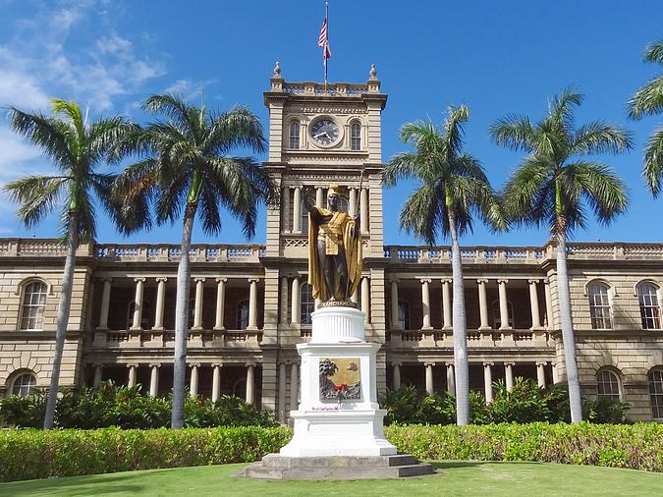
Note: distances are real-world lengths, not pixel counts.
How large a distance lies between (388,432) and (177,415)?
24.3 ft

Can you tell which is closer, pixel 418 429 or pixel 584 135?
pixel 418 429

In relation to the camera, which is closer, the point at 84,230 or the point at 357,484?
the point at 357,484

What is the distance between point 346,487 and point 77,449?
24.6 ft

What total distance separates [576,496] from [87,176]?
20179 millimetres

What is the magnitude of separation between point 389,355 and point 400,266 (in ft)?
14.2

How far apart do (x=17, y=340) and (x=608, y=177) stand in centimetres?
2542

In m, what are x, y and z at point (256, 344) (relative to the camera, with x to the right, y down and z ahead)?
(-3.41, 4.40, 29.05)

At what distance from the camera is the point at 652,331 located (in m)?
28.9

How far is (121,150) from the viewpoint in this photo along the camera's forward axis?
872 inches

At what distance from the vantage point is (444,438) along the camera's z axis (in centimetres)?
1584

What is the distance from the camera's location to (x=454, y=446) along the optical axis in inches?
616

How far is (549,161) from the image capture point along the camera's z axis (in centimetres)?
2276

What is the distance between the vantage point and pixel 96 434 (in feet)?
46.4

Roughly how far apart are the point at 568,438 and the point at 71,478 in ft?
34.8

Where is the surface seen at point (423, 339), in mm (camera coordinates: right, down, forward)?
(4327, 4249, 29288)

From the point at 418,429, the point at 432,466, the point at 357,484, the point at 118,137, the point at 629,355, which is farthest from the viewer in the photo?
the point at 629,355

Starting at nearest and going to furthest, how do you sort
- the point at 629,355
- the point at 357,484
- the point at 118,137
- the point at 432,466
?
the point at 357,484 → the point at 432,466 → the point at 118,137 → the point at 629,355

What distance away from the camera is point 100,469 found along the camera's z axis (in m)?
13.8

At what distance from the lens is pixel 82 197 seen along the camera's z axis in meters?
23.0

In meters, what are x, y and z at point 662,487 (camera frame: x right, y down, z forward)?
(4.92, 3.55, 9.16)

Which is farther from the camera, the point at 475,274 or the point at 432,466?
the point at 475,274

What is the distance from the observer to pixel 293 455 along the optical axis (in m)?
10.7
